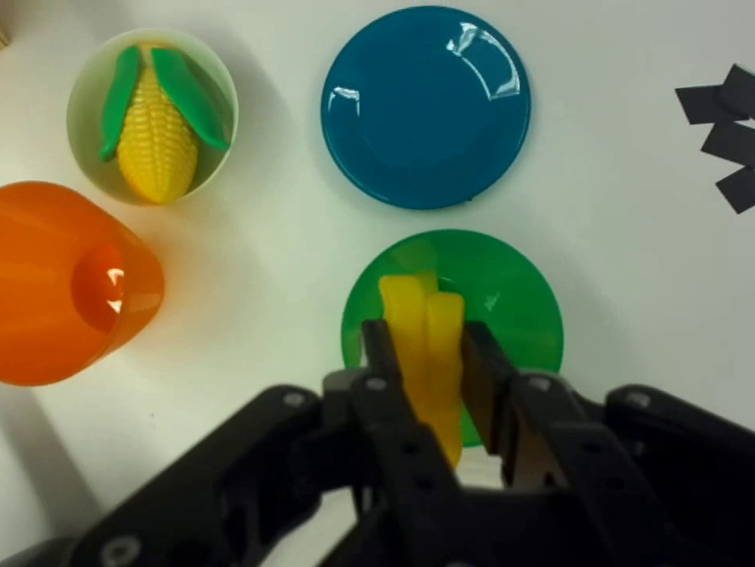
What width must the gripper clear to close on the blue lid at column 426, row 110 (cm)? 9.7 cm
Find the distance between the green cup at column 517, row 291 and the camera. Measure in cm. 20.3 cm
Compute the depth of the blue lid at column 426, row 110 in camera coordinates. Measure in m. 0.275 m
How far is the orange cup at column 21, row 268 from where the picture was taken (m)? 0.258 m
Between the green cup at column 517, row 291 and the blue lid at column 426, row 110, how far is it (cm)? 11.3 cm
